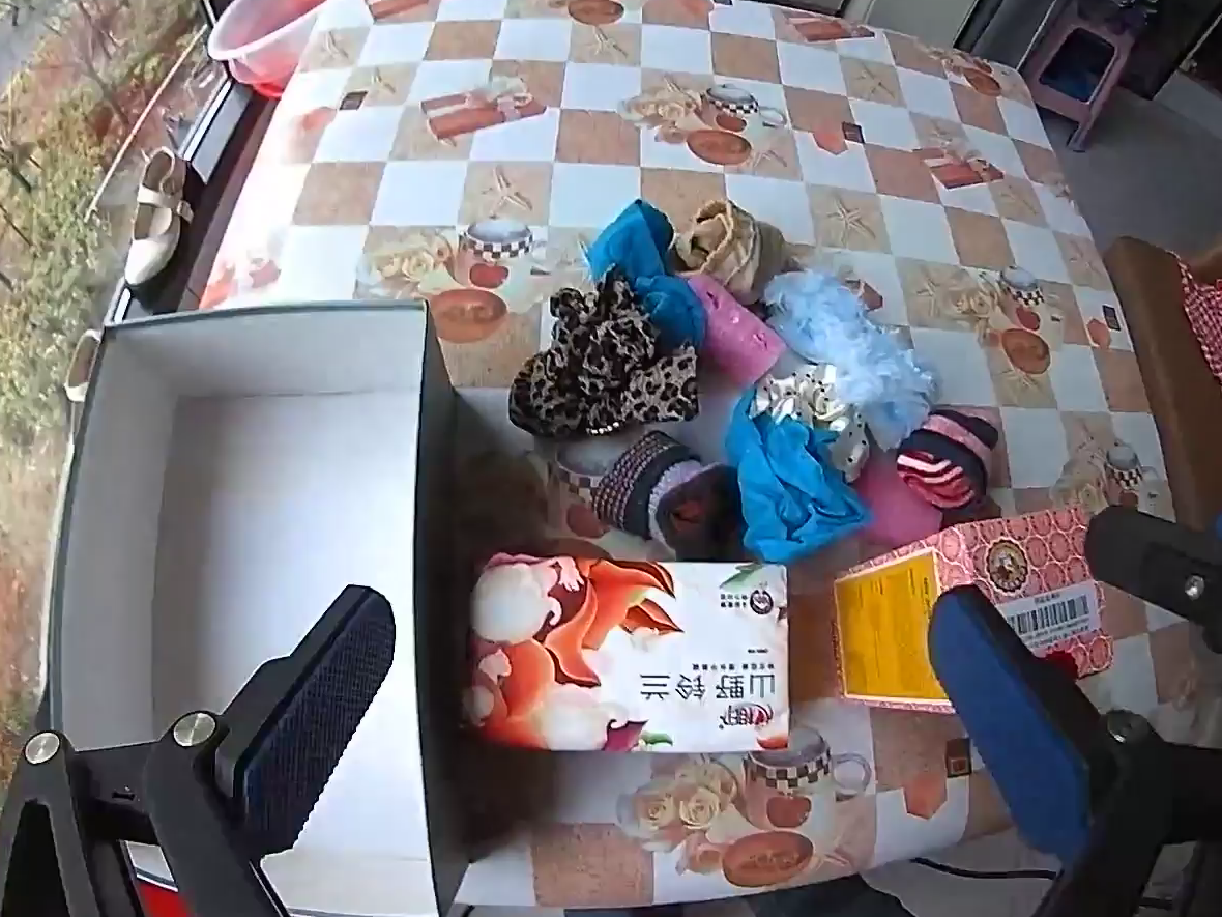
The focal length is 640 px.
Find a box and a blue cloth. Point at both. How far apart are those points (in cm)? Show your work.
Box: at (1028, 565), depth ≈ 22.2 cm
Blue cloth: at (637, 237), depth ≈ 35.9 cm
Gap in the image plane ≈ 23.0 cm
Depth gap = 35.9 - 22.2 = 13.7 cm
Straight-line distance = √(gap in the image plane² + depth gap²) = √(23.0² + 13.7²) = 26.8 cm
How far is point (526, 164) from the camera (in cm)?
45.0
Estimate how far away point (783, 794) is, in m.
0.307
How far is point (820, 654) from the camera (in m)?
0.344
